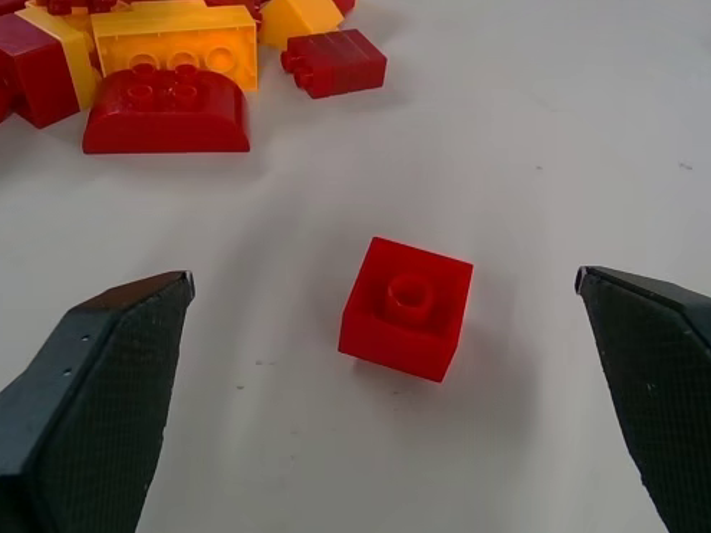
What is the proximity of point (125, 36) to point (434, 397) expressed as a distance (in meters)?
0.18

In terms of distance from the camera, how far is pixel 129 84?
0.21m

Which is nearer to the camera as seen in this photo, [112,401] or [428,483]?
[112,401]

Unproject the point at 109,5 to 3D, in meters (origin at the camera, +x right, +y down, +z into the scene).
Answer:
(-0.100, -0.106, 0.225)

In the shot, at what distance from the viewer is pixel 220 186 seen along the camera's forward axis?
0.21 metres

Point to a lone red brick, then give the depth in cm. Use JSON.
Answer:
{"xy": [407, 309], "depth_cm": 15.1}

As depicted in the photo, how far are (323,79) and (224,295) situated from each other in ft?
0.39

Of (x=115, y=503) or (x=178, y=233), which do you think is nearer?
(x=115, y=503)

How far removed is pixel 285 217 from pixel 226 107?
0.171ft

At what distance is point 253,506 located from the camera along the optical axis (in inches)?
5.45

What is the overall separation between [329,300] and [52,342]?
0.11m

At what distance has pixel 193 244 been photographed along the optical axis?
19.2 centimetres

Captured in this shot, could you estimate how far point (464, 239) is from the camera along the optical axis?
20.6 centimetres

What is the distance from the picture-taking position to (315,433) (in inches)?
6.01

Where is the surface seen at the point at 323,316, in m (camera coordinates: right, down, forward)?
(-0.010, 0.015, 0.177)

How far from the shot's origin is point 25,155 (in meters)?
0.21

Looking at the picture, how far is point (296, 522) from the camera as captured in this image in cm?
13.7

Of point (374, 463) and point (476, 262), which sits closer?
point (374, 463)
